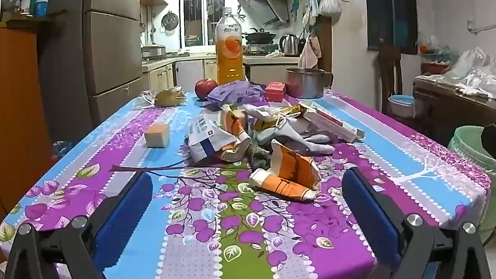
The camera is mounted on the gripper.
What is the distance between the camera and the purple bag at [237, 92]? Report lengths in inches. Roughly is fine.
I'd say 25 in.
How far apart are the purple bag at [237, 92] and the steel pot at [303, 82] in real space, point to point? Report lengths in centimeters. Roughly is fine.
It's about 23 cm.
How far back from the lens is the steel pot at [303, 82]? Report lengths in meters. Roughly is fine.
Roughly 0.74 m from the viewpoint.
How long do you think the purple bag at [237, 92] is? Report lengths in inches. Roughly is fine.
Around 7 in, longest side.
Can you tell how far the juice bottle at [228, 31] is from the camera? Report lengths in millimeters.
678 mm from the camera.
